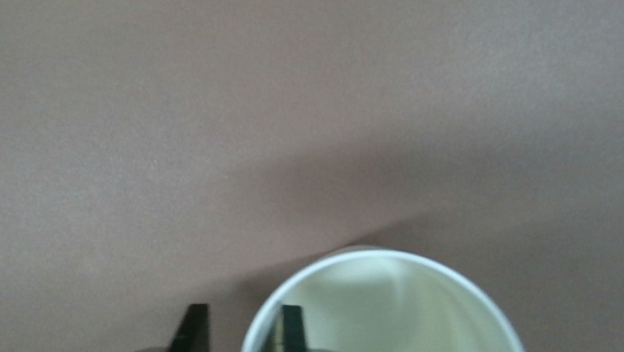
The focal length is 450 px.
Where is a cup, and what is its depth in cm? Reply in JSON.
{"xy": [380, 306], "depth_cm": 18.6}
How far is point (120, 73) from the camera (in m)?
0.20
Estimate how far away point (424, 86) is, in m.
0.20
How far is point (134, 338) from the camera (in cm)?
20.3
